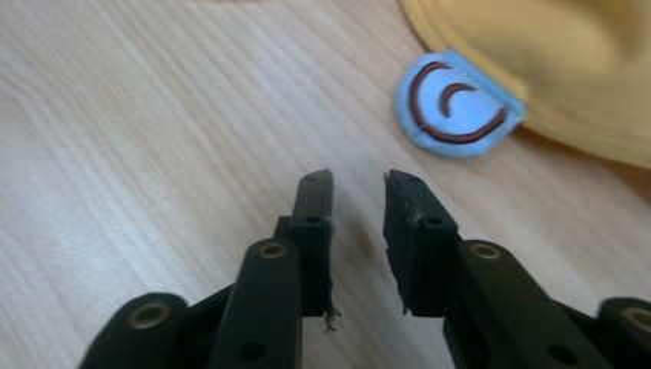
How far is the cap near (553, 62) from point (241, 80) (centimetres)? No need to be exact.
11
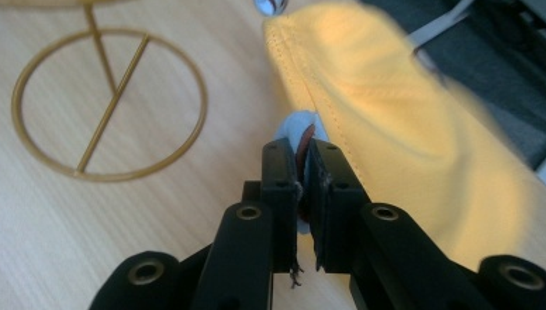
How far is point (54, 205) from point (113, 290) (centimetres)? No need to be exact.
23
